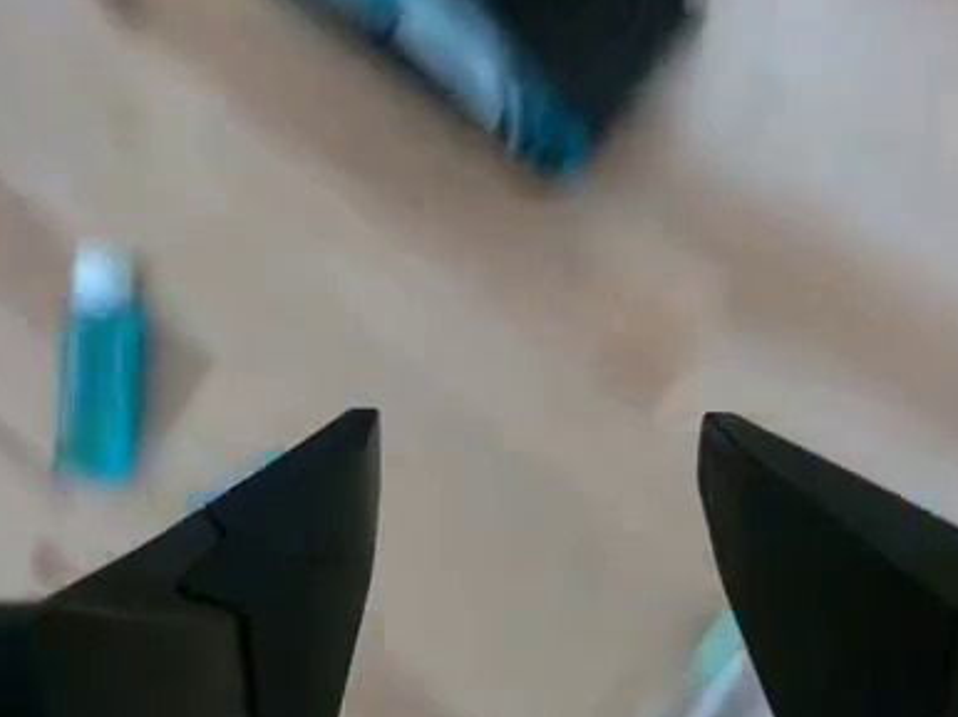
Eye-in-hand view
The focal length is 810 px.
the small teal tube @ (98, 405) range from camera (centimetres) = 32
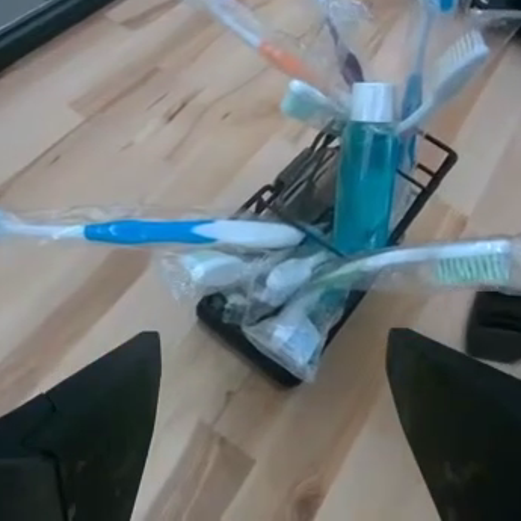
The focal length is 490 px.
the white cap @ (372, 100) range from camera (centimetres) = 26
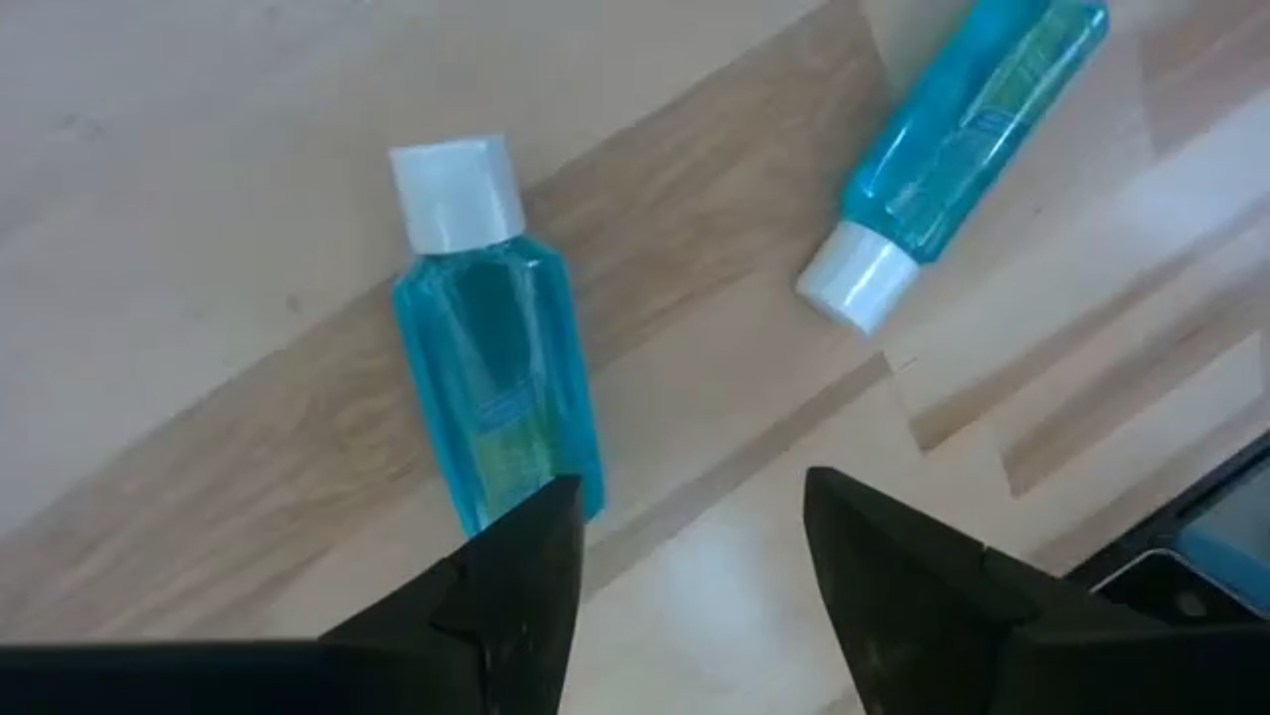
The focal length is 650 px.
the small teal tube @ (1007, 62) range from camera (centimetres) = 15
